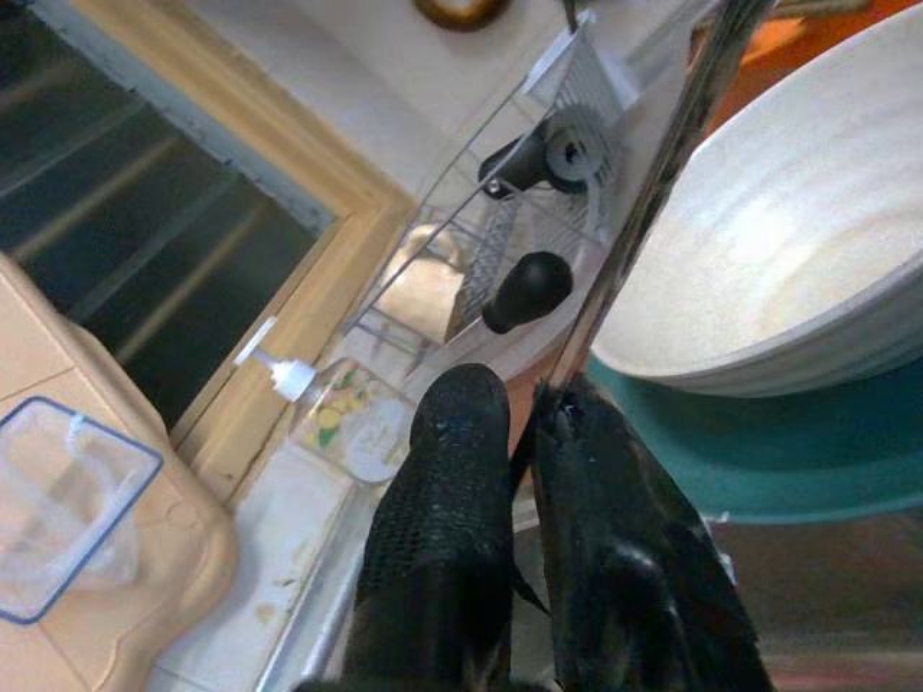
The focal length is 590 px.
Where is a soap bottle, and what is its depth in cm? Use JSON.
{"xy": [351, 418], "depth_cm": 42.4}
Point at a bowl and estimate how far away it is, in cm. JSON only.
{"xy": [773, 284], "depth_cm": 24.4}
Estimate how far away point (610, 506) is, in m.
0.064
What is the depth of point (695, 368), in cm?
16.0
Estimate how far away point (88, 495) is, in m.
0.386
